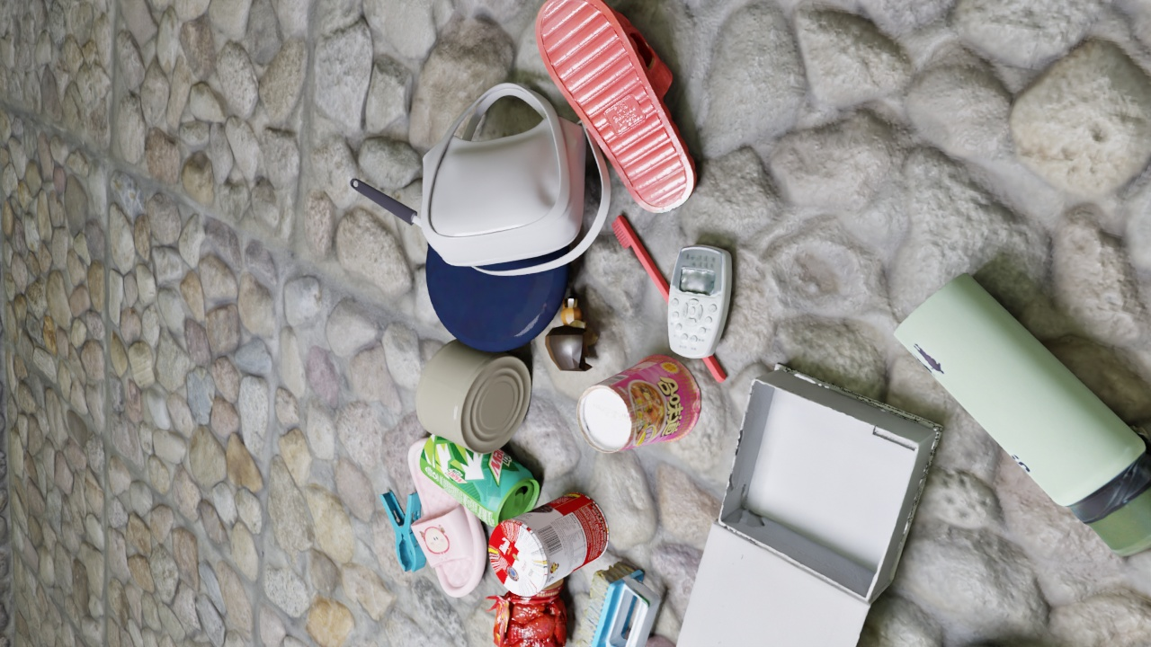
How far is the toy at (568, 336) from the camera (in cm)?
94.0
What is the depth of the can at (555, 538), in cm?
96.0
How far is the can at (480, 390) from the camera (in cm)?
100.1
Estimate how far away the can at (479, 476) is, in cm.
104.7
